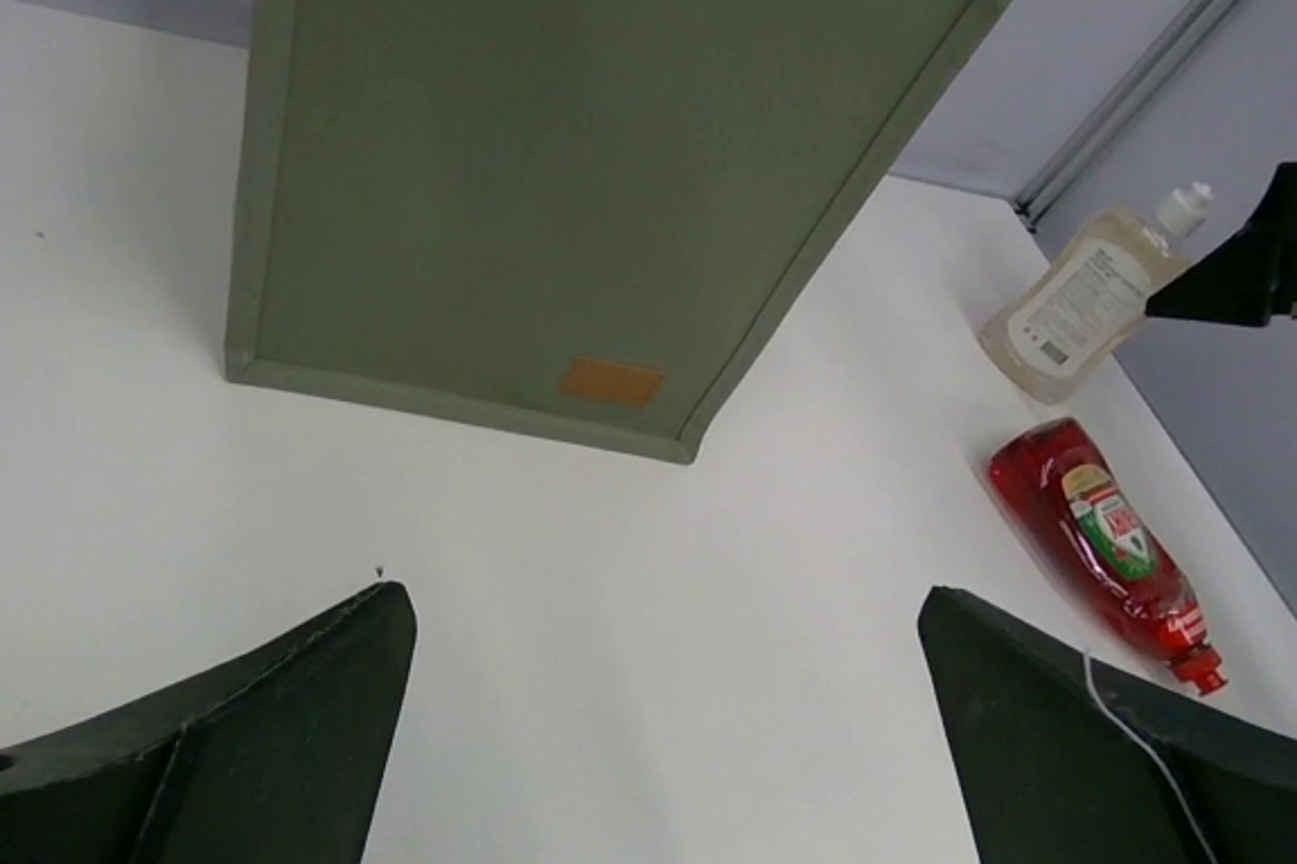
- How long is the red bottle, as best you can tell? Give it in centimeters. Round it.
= 21
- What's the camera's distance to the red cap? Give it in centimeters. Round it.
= 57
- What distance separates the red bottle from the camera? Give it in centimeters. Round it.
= 59
